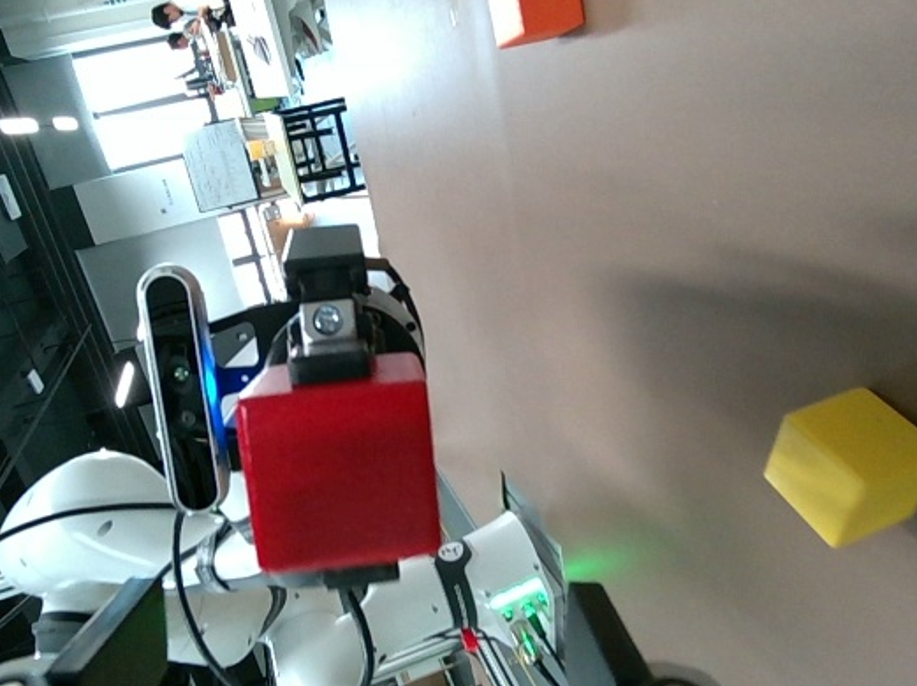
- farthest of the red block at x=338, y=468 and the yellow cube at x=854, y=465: the yellow cube
